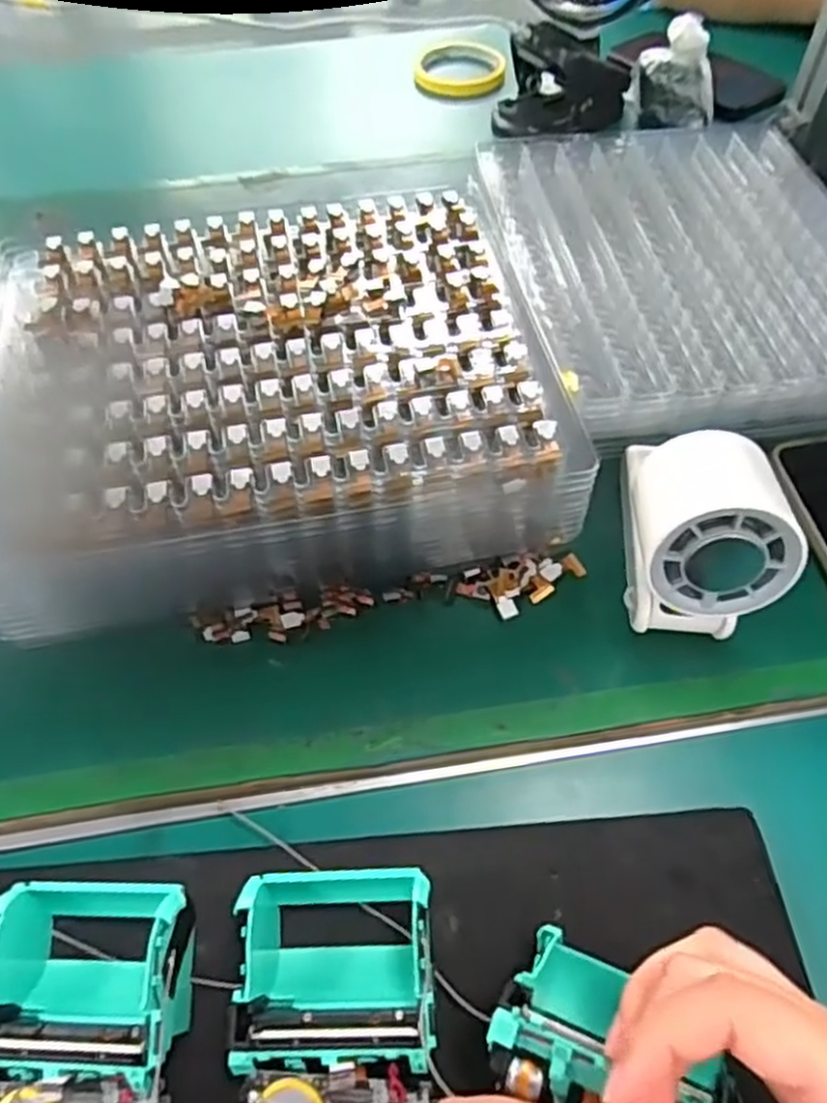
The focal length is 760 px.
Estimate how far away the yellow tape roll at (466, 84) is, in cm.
73.5
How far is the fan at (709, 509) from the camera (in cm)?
34.5
